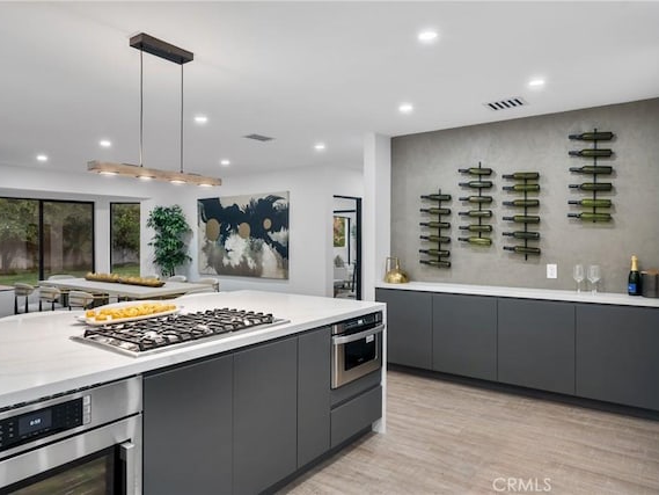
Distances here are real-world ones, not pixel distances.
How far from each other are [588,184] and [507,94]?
1.15 meters

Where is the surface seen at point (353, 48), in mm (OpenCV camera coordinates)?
(149, -1224, 2860)

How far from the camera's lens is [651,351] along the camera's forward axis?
3548 millimetres

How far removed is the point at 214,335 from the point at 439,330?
114 inches

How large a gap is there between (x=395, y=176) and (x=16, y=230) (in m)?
7.66

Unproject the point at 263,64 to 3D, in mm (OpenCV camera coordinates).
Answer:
(-447, -1236, 3135)

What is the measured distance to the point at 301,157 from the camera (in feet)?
22.6

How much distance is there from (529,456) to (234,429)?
2.01 meters

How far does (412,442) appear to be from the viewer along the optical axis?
3.20 metres

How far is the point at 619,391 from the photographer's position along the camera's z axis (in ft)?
12.1

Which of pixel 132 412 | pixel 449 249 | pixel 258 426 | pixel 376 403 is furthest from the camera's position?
pixel 449 249

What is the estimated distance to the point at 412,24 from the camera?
2.56 metres

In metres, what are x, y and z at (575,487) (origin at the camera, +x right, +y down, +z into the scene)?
(1.38, 1.35, 2.64)

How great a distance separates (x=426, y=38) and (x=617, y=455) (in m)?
2.90

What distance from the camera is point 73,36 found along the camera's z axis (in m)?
2.69

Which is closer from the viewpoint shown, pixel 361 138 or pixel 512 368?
pixel 512 368

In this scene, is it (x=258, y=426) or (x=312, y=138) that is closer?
(x=258, y=426)

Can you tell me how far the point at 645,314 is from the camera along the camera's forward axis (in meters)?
3.56

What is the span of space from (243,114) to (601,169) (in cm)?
327

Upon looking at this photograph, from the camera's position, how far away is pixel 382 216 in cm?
521

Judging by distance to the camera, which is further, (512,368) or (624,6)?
(512,368)

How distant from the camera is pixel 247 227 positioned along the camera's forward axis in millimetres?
8682

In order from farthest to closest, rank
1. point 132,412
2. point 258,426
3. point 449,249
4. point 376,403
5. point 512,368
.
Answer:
point 449,249, point 512,368, point 376,403, point 258,426, point 132,412
